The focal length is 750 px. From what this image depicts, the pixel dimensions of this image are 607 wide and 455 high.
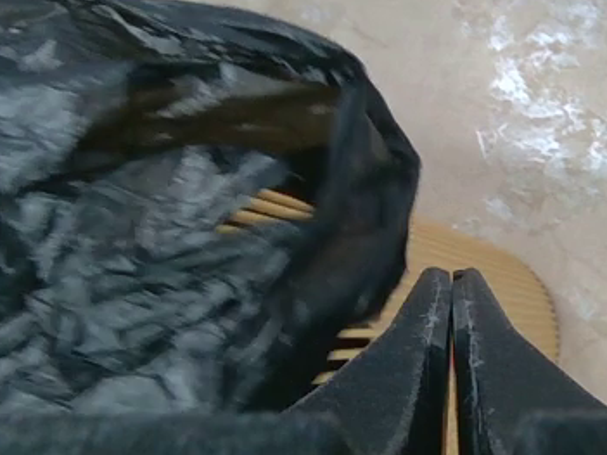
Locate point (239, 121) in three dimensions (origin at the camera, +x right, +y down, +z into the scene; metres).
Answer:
(-0.011, -0.019, 0.143)

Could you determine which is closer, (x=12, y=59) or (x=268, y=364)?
(x=268, y=364)

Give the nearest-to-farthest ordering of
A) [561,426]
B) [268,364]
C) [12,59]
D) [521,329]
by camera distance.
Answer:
1. [561,426]
2. [268,364]
3. [12,59]
4. [521,329]

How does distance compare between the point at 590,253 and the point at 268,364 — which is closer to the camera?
the point at 268,364

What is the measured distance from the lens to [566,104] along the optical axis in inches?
15.60

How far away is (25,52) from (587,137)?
1.008 ft

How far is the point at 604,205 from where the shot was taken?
1.234ft

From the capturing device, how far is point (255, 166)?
0.460 ft

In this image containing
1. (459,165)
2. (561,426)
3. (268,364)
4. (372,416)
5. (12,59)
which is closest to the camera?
(561,426)

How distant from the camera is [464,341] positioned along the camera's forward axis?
10.1 centimetres

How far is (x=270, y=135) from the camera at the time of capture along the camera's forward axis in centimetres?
14.2

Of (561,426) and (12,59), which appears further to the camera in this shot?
(12,59)

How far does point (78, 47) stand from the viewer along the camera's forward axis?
0.15 meters

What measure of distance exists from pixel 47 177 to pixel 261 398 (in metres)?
0.06

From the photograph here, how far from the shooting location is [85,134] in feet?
0.48

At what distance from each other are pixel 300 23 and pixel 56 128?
15.77 inches

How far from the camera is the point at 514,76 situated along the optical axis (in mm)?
418

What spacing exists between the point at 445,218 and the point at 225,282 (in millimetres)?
316

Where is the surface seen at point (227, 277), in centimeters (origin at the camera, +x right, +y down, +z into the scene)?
(-1.2, 0.9, 13.5)

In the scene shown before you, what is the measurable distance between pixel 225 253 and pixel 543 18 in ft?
1.11

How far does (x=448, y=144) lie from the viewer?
0.44 m

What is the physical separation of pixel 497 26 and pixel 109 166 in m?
0.34

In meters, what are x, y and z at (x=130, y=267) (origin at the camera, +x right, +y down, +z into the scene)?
(-0.030, 0.007, 0.143)
